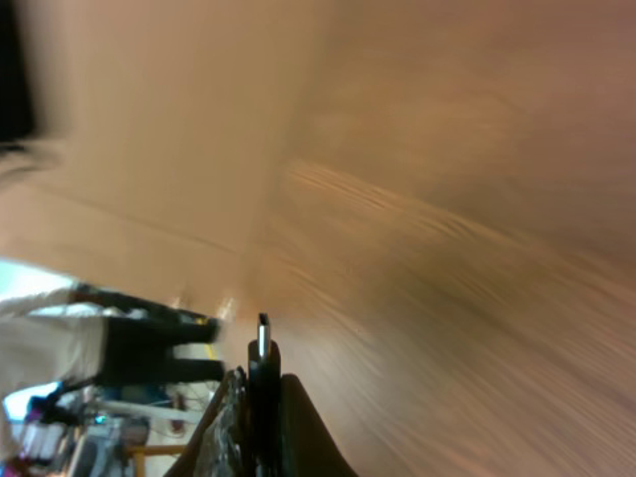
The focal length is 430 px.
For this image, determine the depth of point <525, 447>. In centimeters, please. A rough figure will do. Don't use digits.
thirty-two centimetres
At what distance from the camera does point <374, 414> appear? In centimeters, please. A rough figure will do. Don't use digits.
forty-six centimetres
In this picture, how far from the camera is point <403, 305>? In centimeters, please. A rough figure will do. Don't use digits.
forty-seven centimetres
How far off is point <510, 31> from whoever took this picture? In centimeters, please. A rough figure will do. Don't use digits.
forty-five centimetres
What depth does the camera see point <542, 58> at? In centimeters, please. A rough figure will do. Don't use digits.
forty-one centimetres
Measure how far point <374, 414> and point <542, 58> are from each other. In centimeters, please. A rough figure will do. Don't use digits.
thirty-eight centimetres
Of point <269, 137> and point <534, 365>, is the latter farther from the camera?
no
